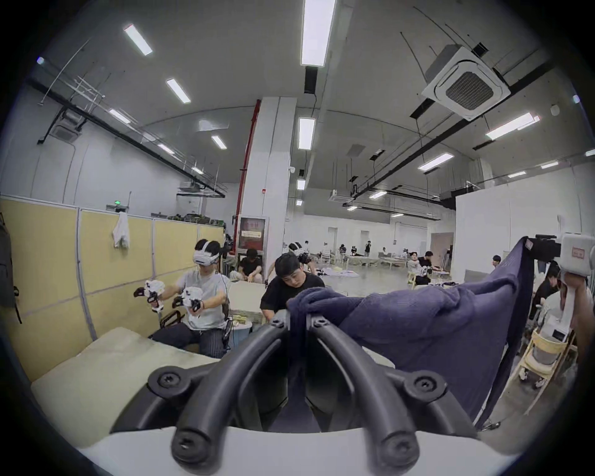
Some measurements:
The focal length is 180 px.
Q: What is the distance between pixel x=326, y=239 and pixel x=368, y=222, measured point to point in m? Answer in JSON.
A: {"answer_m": 2.67}
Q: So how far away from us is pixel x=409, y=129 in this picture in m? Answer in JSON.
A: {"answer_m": 4.40}
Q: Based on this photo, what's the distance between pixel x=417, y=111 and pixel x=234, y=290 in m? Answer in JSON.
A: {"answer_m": 6.36}
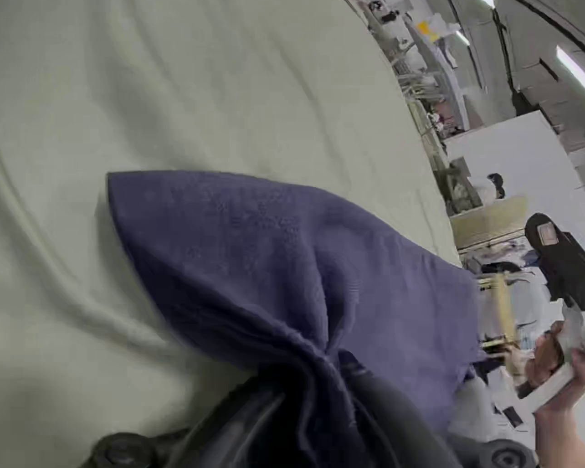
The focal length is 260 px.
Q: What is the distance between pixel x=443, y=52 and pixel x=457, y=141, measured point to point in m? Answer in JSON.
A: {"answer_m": 5.29}
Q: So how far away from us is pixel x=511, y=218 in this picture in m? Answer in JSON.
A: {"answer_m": 2.54}
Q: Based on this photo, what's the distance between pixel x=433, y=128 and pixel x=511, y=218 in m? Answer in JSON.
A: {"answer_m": 1.91}
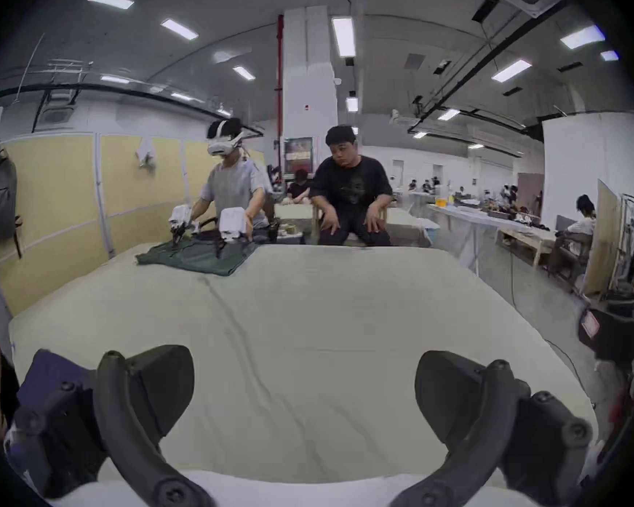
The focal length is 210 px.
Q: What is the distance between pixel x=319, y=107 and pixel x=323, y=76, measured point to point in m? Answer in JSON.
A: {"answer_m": 0.73}
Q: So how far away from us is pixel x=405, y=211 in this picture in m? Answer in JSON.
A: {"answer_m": 2.45}
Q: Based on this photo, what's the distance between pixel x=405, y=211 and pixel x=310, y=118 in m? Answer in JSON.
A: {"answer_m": 2.64}
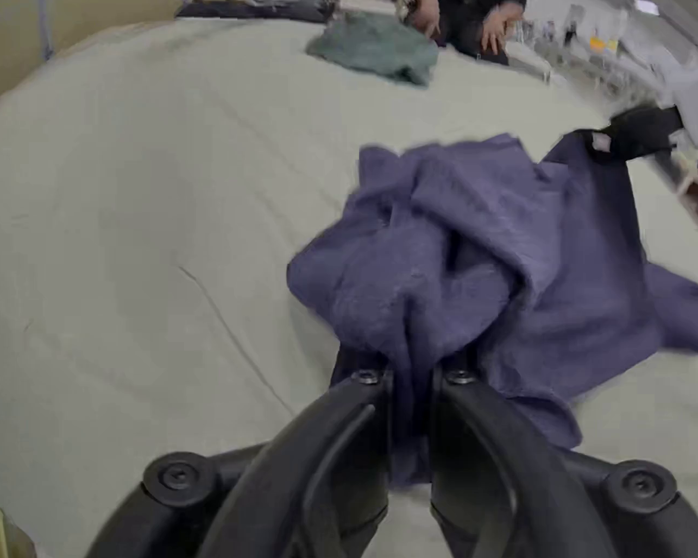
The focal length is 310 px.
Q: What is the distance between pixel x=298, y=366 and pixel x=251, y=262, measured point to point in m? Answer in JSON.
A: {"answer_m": 0.09}
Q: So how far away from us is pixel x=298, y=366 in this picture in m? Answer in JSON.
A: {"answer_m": 0.20}
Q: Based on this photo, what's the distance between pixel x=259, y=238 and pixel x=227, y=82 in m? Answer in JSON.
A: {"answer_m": 0.35}
